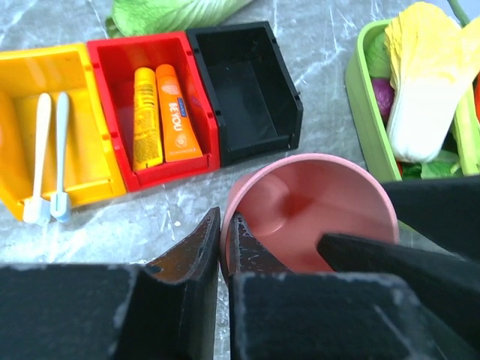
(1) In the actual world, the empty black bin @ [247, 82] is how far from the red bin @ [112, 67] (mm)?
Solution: Approximately 199 mm.
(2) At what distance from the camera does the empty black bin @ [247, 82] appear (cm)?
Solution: Approximately 47 cm.
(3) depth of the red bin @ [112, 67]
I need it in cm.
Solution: Approximately 38 cm.
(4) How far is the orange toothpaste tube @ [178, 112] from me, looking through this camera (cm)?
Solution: Approximately 38 cm.
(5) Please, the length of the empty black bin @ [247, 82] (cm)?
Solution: Approximately 18 cm.
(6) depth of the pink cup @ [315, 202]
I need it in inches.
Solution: Approximately 8 in.
